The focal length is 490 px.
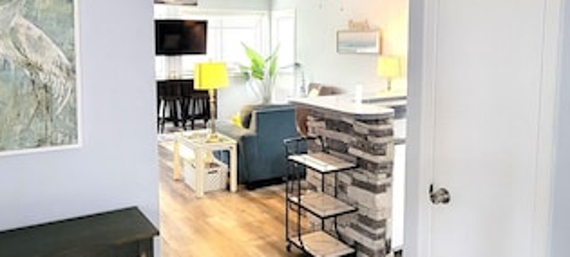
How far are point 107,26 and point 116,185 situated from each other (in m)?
0.74

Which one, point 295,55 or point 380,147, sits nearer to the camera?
point 380,147

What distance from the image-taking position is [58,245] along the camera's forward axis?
1976mm

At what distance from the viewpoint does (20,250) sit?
193 centimetres

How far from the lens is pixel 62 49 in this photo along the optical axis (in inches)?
82.6

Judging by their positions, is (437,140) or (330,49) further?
(330,49)

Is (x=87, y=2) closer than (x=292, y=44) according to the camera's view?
Yes

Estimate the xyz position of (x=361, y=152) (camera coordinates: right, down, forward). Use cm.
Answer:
(51, 16, 328)

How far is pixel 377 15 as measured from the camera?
594 centimetres

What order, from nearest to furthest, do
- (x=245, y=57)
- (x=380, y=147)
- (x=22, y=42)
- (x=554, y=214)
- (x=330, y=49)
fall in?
(x=554, y=214) < (x=22, y=42) < (x=380, y=147) < (x=330, y=49) < (x=245, y=57)

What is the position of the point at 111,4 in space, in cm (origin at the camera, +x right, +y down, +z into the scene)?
(-78, -56, 219)

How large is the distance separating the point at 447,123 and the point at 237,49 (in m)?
7.03

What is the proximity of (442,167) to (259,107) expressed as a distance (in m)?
3.15

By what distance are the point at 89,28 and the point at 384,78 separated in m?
4.18

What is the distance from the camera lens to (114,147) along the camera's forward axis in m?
2.31

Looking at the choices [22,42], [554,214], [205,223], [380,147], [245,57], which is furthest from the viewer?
[245,57]

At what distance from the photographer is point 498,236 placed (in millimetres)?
1874

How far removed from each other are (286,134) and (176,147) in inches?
50.0

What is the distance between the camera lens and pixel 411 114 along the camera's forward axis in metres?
2.21

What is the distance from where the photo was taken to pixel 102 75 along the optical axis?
222cm

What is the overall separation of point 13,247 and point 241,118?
353cm

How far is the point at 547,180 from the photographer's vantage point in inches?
65.7

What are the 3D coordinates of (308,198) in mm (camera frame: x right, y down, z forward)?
(177, 506, 3644)
